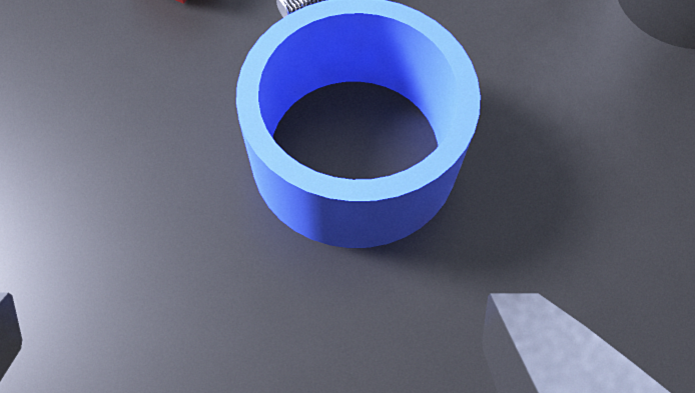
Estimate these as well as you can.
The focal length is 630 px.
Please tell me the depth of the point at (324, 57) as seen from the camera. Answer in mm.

approx. 277 millimetres

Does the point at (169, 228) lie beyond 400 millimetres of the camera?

no

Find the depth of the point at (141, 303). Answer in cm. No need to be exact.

approx. 25 centimetres

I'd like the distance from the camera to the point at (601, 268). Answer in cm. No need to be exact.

approx. 26 centimetres

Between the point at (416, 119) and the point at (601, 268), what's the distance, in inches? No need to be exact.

approx. 4 inches

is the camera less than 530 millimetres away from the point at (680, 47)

yes

